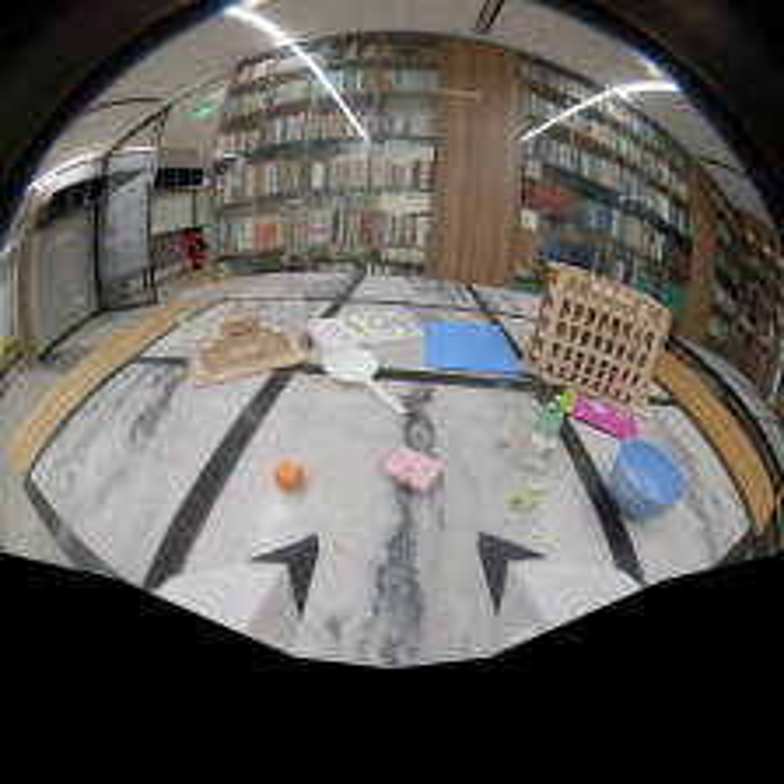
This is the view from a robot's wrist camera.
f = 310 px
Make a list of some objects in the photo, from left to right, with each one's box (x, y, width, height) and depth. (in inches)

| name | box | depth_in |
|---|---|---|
| brown cardboard model | [189, 304, 119, 84] | 24.8 |
| orange cube | [273, 462, 31, 32] | 13.8 |
| book | [308, 312, 116, 34] | 32.9 |
| book | [308, 210, 24, 35] | 82.5 |
| white ladle | [322, 346, 84, 70] | 25.0 |
| pink cassette | [385, 448, 56, 46] | 15.4 |
| blue folder | [427, 322, 98, 56] | 31.0 |
| small yellow-green object | [511, 486, 39, 25] | 14.4 |
| wooden basket | [522, 262, 150, 151] | 22.6 |
| green clear bottle | [522, 402, 42, 70] | 15.7 |

